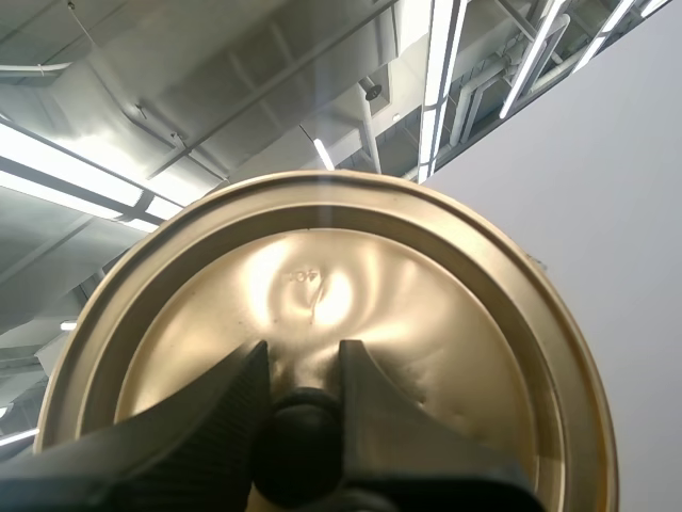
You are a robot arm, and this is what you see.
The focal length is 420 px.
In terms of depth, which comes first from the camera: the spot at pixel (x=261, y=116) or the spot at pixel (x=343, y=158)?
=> the spot at pixel (x=261, y=116)
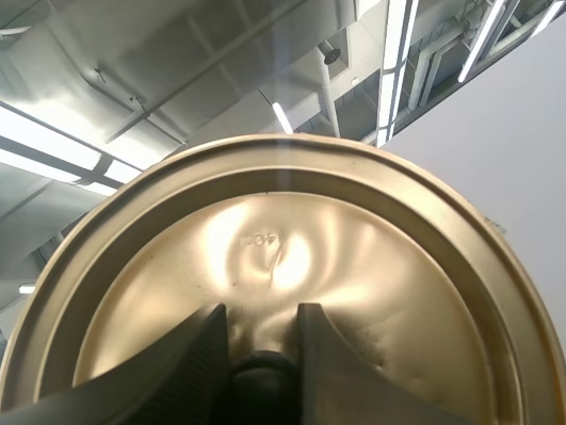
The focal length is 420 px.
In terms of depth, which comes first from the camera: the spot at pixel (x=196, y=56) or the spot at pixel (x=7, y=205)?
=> the spot at pixel (x=196, y=56)
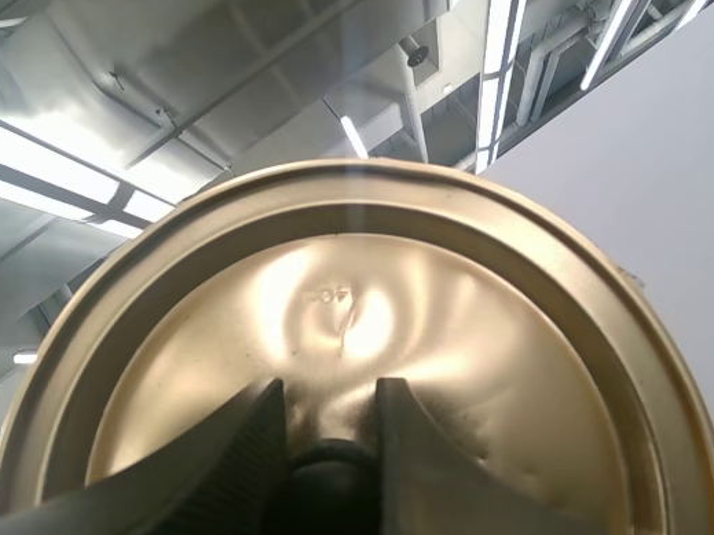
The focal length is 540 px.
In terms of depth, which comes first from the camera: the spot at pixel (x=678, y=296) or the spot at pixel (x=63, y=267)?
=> the spot at pixel (x=678, y=296)
